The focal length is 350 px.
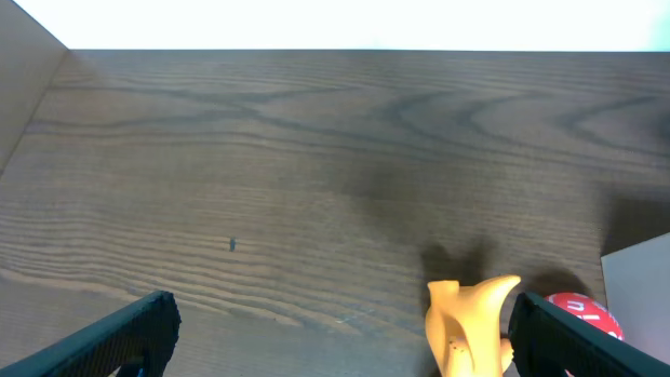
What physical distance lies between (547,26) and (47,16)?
2.197 ft

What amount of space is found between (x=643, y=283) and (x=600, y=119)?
0.194m

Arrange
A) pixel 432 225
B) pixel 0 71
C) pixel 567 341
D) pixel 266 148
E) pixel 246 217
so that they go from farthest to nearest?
pixel 0 71 → pixel 266 148 → pixel 246 217 → pixel 432 225 → pixel 567 341

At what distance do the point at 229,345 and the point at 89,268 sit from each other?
200 mm

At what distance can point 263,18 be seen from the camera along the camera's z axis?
0.449 meters

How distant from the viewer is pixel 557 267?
333 mm

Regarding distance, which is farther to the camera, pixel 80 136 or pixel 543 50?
pixel 80 136

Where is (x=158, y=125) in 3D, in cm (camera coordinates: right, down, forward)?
(-23.9, -8.5, 47.4)

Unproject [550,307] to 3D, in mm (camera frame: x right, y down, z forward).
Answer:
(49, 27, 79)

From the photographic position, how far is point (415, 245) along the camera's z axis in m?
0.361

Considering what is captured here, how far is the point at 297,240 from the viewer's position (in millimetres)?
382

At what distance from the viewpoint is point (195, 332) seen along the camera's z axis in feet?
1.186

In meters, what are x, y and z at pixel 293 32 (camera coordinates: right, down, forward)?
(-0.056, -0.207, 0.465)

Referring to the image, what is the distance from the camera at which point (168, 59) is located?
520 millimetres

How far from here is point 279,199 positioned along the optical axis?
1.328ft

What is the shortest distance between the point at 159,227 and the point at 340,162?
228 mm

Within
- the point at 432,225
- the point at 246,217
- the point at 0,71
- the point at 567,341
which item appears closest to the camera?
the point at 567,341

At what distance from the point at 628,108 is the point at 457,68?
0.624 feet

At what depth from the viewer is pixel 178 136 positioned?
46.2cm

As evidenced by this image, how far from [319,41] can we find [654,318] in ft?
1.472

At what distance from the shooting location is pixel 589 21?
382 mm

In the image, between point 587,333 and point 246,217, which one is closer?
point 587,333

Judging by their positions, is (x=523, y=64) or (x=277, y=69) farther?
(x=277, y=69)
